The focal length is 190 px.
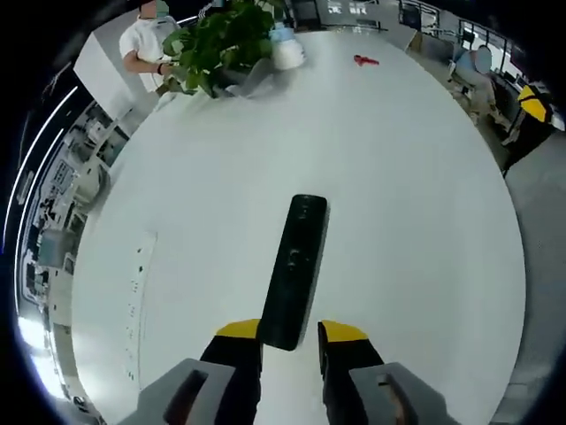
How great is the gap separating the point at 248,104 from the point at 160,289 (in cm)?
37.9

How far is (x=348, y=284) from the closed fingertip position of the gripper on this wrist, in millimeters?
70

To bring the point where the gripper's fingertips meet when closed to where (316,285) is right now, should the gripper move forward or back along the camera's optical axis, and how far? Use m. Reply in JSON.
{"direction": "forward", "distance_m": 0.048}

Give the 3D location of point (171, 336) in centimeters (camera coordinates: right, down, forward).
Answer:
(-15.8, 14.3, 17.3)

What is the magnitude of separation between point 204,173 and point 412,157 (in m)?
0.310

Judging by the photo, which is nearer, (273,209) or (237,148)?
(273,209)

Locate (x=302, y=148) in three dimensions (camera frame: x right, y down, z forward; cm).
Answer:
(1.4, -10.8, 24.2)

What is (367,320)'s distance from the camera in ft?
0.486

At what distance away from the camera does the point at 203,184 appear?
0.837ft

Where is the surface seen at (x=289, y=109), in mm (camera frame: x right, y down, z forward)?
(-5, -211, 290)

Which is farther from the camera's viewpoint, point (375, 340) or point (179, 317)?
point (179, 317)

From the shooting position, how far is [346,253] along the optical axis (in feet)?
0.582

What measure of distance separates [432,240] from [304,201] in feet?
0.493

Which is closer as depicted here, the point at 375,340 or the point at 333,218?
the point at 375,340

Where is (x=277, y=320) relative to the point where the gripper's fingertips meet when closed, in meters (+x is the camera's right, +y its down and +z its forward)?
(-0.012, 0.036, 0.032)

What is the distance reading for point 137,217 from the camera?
0.890 feet

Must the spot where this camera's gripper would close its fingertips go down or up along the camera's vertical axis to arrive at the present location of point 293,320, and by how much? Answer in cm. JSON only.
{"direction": "down", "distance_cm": 3.4}

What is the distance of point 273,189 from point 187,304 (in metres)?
0.178

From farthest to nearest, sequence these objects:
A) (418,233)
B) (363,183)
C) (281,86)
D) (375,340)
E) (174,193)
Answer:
1. (281,86)
2. (174,193)
3. (363,183)
4. (418,233)
5. (375,340)

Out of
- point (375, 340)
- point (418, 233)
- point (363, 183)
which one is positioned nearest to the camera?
point (375, 340)

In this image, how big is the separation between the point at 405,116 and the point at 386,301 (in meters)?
0.295

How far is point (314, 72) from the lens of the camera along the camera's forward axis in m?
0.351

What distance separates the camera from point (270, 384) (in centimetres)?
13.7

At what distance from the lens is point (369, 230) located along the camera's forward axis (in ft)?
0.595

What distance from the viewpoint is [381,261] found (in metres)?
0.167

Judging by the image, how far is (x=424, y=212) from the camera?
0.174 m

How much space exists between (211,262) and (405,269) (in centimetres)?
21.2
